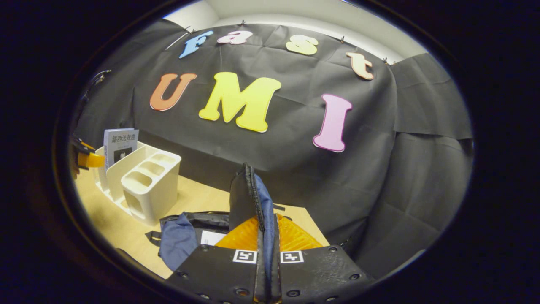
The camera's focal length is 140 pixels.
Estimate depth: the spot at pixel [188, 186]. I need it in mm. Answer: Estimated at 616 mm.
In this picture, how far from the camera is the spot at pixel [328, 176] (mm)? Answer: 652 mm from the camera.
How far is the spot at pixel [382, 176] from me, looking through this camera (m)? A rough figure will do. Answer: Estimated at 0.61 m.
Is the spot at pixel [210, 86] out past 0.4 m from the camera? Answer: Yes.
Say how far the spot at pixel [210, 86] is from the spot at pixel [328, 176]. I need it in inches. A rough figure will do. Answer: Close to 32 in.
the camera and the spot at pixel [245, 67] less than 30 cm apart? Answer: No.
